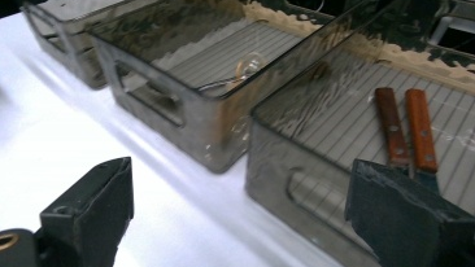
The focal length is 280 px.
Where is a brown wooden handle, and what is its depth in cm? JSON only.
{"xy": [417, 100], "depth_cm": 25.3}
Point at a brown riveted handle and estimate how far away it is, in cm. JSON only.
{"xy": [386, 104], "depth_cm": 25.6}
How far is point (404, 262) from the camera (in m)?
0.071
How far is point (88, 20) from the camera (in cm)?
26.3
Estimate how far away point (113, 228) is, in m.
0.077
